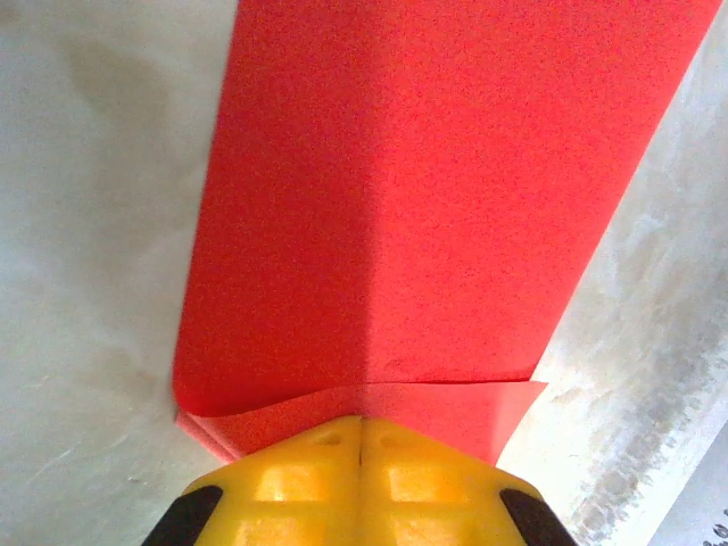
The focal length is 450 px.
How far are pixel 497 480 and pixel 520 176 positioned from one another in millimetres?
59

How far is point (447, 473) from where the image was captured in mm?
69

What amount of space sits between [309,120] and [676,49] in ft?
0.335

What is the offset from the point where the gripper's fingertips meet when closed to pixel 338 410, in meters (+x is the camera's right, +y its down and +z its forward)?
(-0.004, -0.008, -0.005)

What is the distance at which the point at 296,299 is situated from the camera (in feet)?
0.235

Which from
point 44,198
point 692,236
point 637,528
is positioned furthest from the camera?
point 637,528

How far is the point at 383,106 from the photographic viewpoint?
0.066m

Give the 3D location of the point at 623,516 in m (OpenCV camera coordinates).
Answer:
(0.204, 0.183, 0.337)

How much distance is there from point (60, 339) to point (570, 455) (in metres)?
0.203

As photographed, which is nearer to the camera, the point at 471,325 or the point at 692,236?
the point at 471,325

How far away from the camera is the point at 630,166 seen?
4.63 inches

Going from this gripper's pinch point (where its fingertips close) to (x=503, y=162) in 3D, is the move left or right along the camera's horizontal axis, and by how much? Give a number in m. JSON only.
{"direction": "right", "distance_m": 0.028}

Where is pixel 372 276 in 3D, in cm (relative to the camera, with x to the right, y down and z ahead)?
(0.3, 0.0, 8.0)

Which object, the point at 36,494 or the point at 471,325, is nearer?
the point at 36,494

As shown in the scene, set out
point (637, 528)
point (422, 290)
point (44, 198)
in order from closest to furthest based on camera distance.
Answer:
1. point (44, 198)
2. point (422, 290)
3. point (637, 528)

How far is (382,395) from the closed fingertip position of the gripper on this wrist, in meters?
0.010

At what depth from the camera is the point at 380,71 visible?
2.50 inches

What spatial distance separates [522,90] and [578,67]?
1.7 centimetres

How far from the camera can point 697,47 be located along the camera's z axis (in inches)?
4.45

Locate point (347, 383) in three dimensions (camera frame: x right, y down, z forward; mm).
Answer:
(-2, 21, 87)

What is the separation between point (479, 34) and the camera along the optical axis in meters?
0.071

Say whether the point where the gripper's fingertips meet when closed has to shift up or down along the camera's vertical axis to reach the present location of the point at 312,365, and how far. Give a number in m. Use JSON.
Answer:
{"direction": "up", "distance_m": 0.018}

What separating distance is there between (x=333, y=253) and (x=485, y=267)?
0.041 m

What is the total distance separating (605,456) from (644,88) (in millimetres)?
195

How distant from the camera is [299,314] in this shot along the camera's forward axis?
0.240ft

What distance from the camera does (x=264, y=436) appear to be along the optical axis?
0.080 meters
